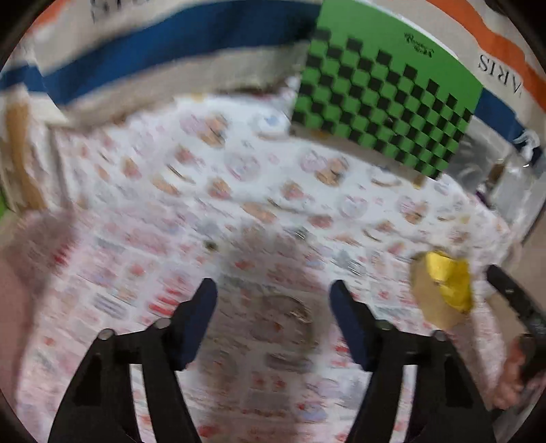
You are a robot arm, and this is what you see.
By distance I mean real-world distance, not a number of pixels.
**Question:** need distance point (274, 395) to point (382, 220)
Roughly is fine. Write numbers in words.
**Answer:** twenty-three centimetres

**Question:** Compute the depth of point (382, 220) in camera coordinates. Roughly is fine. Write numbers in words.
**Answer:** twenty-four centimetres

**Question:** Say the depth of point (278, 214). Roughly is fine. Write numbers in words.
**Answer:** twenty-six centimetres

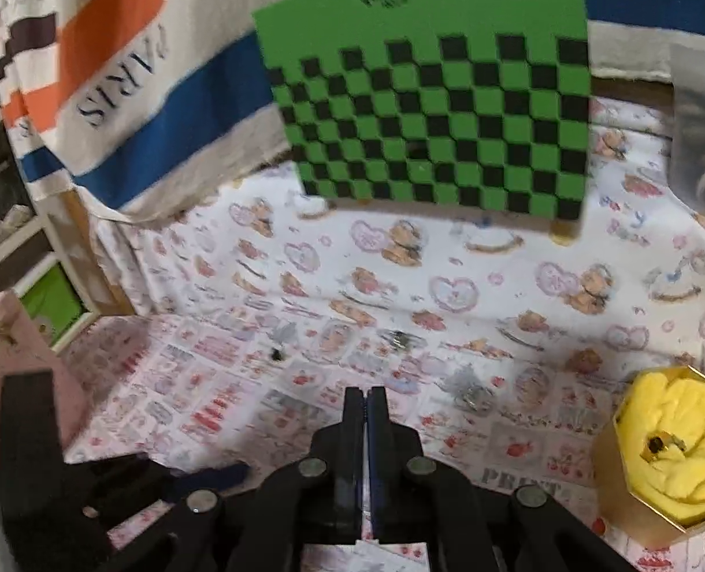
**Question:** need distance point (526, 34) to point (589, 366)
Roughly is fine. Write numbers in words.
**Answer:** twenty-three centimetres

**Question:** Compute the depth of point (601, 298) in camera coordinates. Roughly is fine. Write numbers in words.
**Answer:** nineteen centimetres

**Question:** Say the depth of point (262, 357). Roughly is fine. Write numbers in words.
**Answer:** thirty-two centimetres

